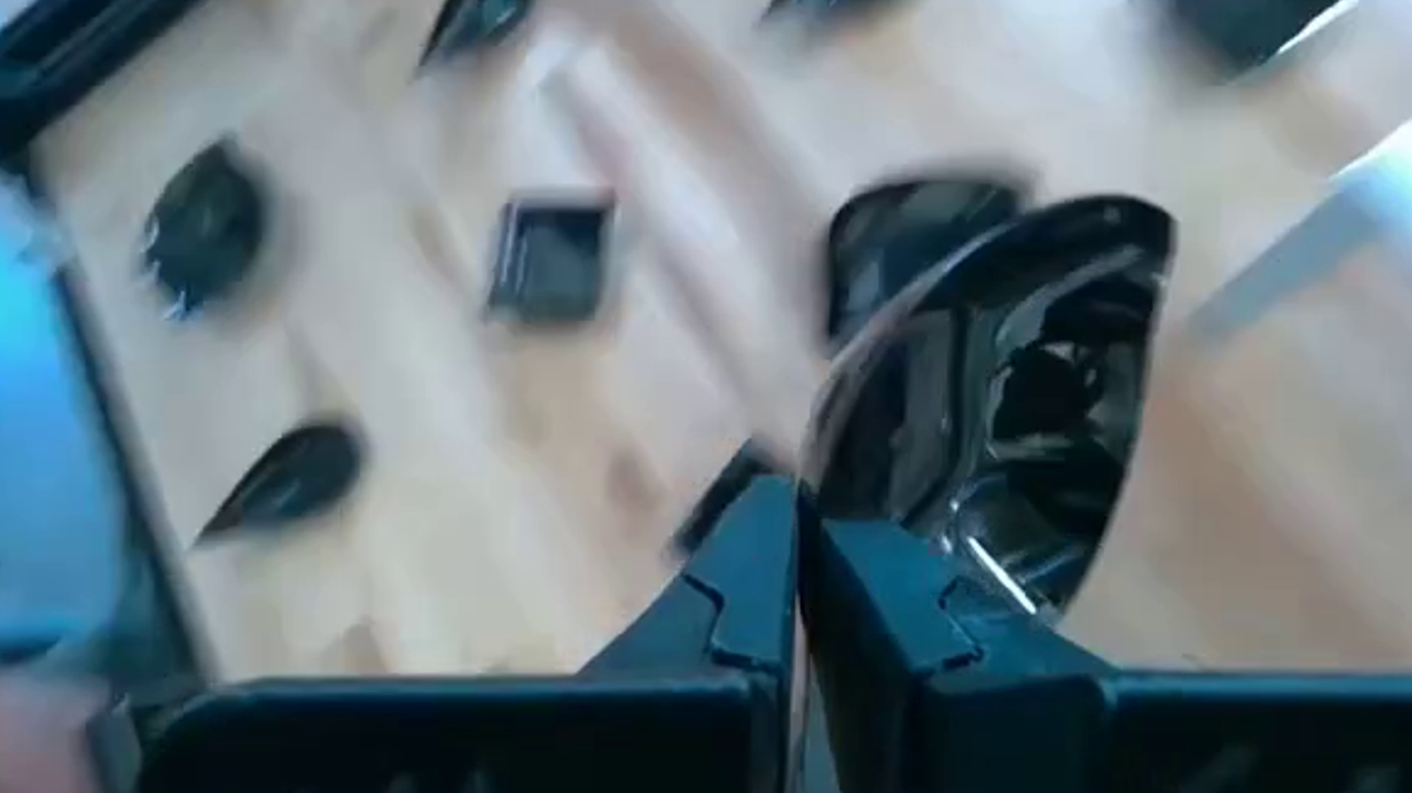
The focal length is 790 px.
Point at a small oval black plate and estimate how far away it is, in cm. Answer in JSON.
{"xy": [302, 478], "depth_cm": 41.3}
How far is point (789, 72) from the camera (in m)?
0.401
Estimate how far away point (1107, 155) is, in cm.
35.5
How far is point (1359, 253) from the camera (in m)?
0.322
